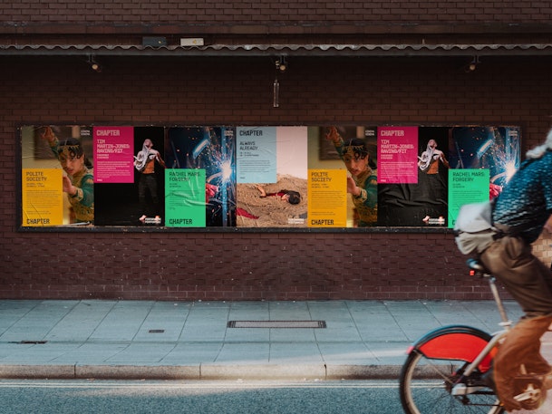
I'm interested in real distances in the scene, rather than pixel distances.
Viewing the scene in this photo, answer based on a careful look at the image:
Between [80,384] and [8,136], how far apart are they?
5400 mm

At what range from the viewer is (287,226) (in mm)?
10945

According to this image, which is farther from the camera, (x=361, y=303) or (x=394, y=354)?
(x=361, y=303)

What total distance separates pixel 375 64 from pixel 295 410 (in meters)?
6.32

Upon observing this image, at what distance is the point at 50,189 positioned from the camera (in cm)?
1096

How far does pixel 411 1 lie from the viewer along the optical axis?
1072 centimetres

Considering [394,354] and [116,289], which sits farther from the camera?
[116,289]

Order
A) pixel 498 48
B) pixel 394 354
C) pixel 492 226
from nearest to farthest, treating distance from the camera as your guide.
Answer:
1. pixel 492 226
2. pixel 394 354
3. pixel 498 48

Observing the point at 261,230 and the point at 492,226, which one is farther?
the point at 261,230

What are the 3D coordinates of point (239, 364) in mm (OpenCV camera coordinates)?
(-353, 1533, 7051)

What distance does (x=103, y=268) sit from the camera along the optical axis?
10912mm

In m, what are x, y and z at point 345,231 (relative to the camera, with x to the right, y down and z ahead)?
(1.05, 0.37, 10.88)

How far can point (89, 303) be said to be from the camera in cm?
1060

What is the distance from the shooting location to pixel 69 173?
1091 cm

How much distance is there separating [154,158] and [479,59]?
490 cm

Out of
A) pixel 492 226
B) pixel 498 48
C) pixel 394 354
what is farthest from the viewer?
pixel 498 48

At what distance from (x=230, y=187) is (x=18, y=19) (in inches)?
158

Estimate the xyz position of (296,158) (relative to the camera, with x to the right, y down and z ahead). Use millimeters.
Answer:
(313, -734, 10875)

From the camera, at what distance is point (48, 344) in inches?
324

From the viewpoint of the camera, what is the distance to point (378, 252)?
10.9 metres

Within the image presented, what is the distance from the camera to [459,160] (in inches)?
428

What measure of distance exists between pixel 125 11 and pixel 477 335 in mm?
7879

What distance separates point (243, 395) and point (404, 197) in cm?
538
